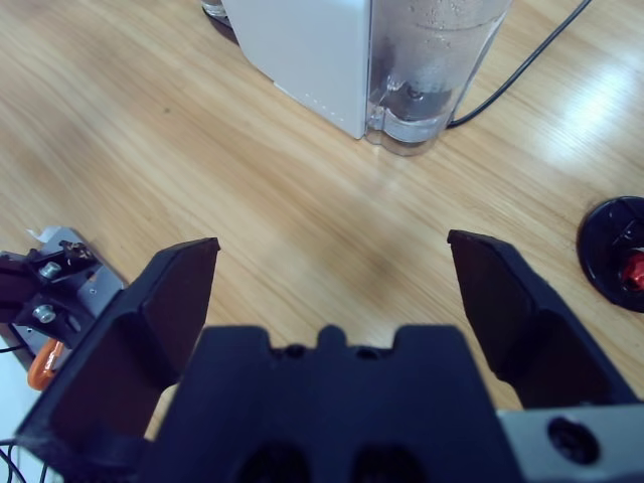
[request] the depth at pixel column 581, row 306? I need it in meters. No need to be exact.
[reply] 0.27 m.
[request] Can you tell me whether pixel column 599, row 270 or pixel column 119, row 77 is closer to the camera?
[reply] Pixel column 599, row 270.
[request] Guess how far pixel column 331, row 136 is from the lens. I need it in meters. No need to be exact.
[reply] 0.33 m.
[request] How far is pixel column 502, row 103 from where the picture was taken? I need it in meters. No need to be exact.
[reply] 0.32 m.
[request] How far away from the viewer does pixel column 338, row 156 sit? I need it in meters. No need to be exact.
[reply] 0.32 m.
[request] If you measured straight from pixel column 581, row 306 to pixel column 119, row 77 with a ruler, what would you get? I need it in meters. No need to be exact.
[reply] 0.57 m.
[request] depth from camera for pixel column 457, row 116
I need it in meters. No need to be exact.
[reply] 0.32 m.
